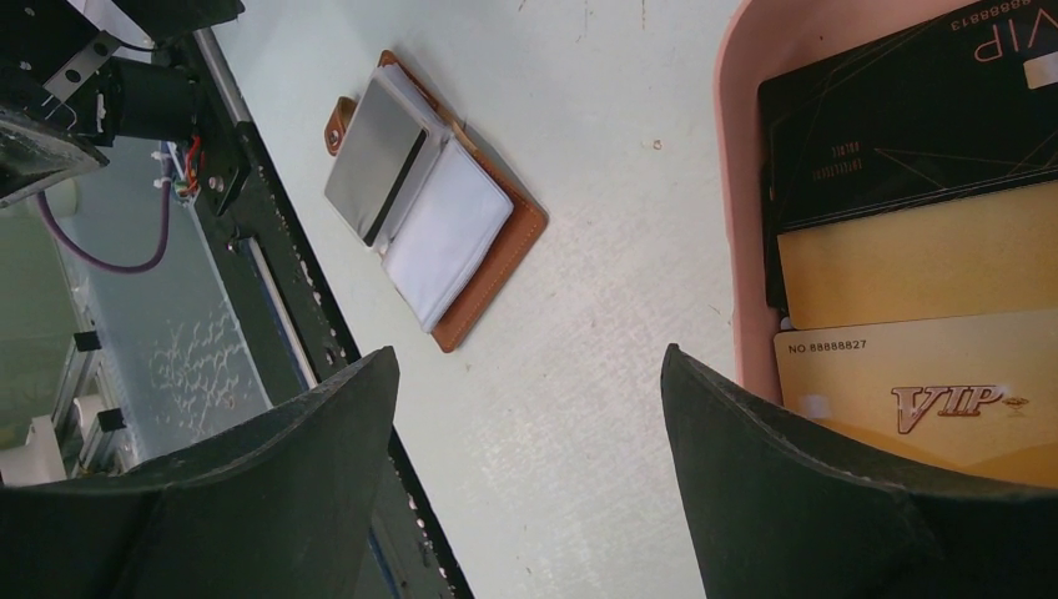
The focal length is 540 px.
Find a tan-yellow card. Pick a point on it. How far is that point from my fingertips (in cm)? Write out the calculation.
Where the fingertips would meet: pixel (527, 361), depth ≈ 14.9 cm
Tan-yellow card: pixel (953, 258), depth ≈ 16.2 cm
Ahead = object depth − fingertip depth = 16.2 − 14.9 = 1.3 cm
Right of the fingertips ≈ 13.0 cm
Down from the fingertips ≈ -2.9 cm
Total distance = √(ahead² + right² + down²) = √(1.3² + 13.0² + (-2.9)²) = 13.4 cm
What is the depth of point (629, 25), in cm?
23.2
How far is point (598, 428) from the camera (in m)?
0.26
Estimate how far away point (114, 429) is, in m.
0.70
